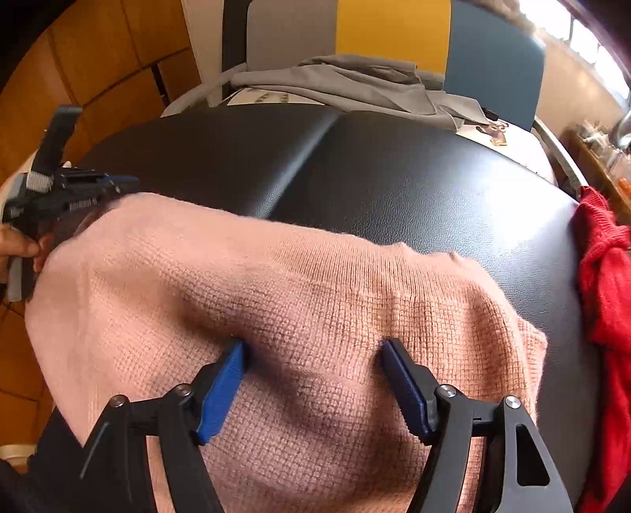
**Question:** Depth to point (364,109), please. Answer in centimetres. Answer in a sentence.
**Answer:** The z-distance from the camera to point (364,109) is 52.4 cm.

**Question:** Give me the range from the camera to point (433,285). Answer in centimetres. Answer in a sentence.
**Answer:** The z-distance from the camera to point (433,285) is 14.0 cm.

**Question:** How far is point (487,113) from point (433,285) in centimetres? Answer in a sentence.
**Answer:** From point (487,113) to point (433,285) it is 77.5 cm.

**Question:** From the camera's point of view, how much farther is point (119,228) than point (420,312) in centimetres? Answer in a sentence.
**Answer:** The offset in depth of point (119,228) relative to point (420,312) is 2.7 cm.

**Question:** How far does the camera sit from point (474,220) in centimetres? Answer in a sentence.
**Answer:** The camera is separated from point (474,220) by 22.0 cm.

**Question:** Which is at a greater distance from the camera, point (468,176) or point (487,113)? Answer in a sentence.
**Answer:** Of point (468,176) and point (487,113), the more remote from the camera is point (487,113).

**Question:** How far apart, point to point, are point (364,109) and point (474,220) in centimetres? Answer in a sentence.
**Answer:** A straight line from point (364,109) to point (474,220) would be 48.8 cm long.

